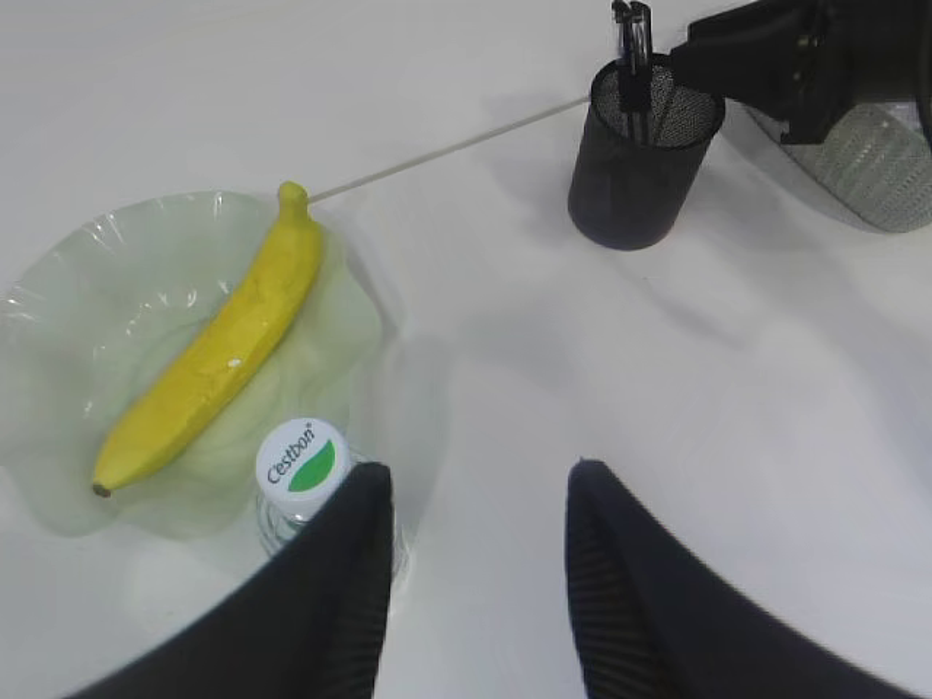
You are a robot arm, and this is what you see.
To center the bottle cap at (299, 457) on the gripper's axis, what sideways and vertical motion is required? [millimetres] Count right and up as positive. (-61, -58)
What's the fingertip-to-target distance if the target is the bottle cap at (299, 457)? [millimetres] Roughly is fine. 140
